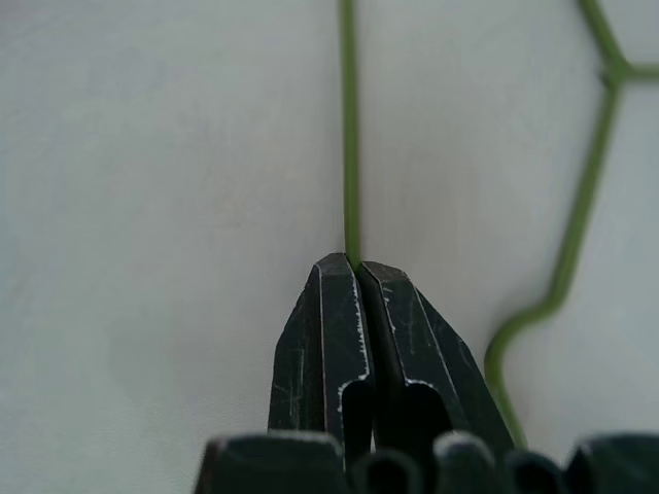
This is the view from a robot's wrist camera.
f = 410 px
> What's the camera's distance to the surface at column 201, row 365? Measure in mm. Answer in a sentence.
In this image, the depth of the surface at column 201, row 365 is roughly 103 mm.
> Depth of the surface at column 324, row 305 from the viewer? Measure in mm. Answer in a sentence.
From the lens, the surface at column 324, row 305 is about 70 mm away.
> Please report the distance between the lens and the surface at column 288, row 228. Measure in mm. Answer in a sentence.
The camera sees the surface at column 288, row 228 at a depth of 108 mm.
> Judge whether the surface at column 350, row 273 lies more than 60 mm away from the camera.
yes
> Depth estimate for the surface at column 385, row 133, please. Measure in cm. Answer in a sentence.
The distance from the camera to the surface at column 385, row 133 is 10.9 cm.
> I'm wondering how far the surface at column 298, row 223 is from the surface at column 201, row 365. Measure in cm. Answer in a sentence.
The distance of the surface at column 201, row 365 from the surface at column 298, row 223 is about 4.4 cm.
